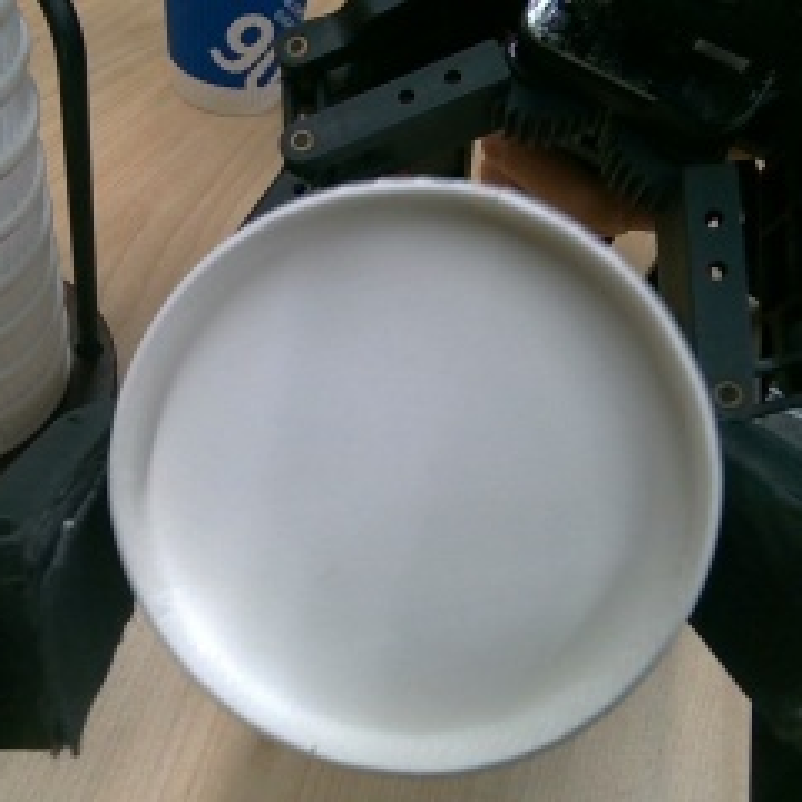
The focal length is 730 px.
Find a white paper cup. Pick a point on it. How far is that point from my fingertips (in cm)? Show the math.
Where the fingertips would meet: at (380, 449), depth ~ 11.4 cm
White paper cup: at (419, 459), depth ~ 7.2 cm
Ahead = object depth - fingertip depth = 7.2 - 11.4 = -4.2 cm
Right of the fingertips ~ 0.0 cm
Down from the fingertips ~ -0.2 cm
Straight-line distance = sqrt(ahead**2 + right**2 + down**2) = sqrt((-4.2)**2 + 0.0**2 + (-0.2)**2) = 4.2 cm
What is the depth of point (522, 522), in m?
0.072
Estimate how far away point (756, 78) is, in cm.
13.1
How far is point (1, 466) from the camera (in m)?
0.209
